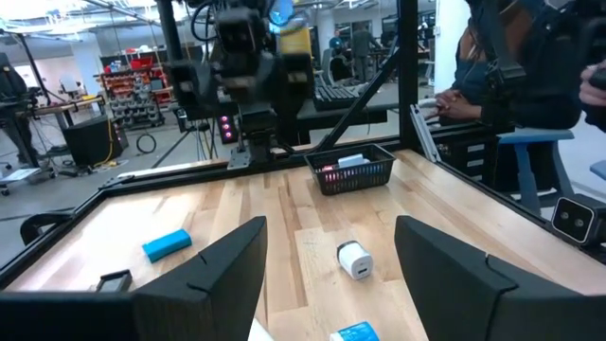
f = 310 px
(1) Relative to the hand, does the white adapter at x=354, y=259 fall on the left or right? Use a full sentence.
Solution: In this image, the white adapter at x=354, y=259 sits on the gripper's right.
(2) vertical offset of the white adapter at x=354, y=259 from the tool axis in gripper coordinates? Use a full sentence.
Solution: In gripper coordinates, the vertical correction needed to align with the white adapter at x=354, y=259 is 15.3 cm down.
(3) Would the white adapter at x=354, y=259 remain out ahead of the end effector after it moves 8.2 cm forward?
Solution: yes
